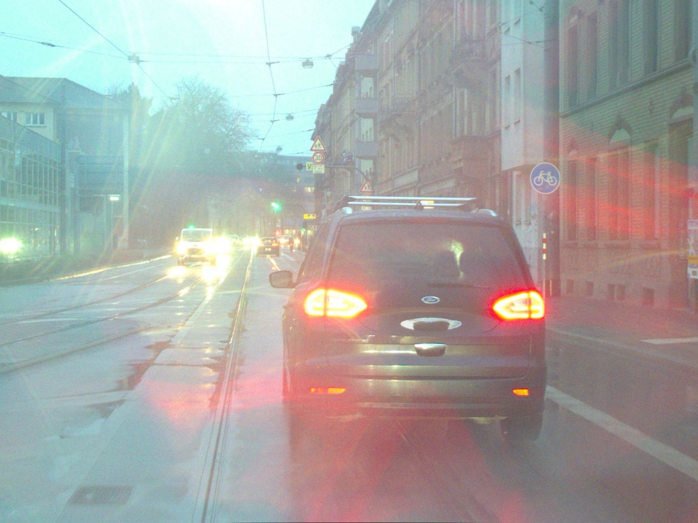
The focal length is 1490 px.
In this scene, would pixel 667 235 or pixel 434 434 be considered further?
pixel 667 235

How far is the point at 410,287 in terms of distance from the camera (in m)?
9.61

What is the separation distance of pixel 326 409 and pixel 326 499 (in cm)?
57

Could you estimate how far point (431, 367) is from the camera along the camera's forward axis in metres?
9.57

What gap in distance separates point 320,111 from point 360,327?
62.3m

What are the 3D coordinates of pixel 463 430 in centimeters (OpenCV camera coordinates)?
(73, 107, 955)

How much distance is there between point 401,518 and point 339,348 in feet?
3.81

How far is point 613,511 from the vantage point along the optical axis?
9474mm

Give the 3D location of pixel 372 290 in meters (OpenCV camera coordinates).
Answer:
(0.15, 0.19, 9.68)

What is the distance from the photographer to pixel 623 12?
109 ft

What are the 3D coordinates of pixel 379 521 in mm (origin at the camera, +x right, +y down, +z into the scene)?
(195, 1642, 9528)

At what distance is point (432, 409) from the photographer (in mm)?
9588

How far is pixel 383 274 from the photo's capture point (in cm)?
962

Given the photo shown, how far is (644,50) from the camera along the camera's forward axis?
3202 cm

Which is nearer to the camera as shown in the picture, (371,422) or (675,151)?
(371,422)

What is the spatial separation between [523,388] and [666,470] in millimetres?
1040

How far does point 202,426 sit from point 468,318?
72.5 inches

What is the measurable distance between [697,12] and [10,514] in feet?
73.2

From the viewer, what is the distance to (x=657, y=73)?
30185 millimetres

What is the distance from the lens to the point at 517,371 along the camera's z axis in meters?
9.66

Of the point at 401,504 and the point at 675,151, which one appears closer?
the point at 401,504
